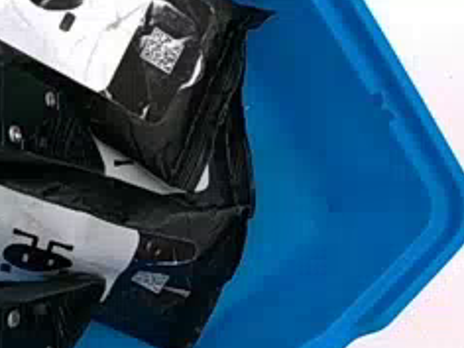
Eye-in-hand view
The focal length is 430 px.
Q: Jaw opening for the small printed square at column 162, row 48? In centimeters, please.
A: About 1.6 cm.
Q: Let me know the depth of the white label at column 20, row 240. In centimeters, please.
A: About 15.7 cm.
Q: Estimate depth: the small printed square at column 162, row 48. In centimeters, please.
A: About 17.2 cm.
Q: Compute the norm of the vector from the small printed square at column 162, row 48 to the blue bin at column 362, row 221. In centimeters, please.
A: About 13.1 cm.
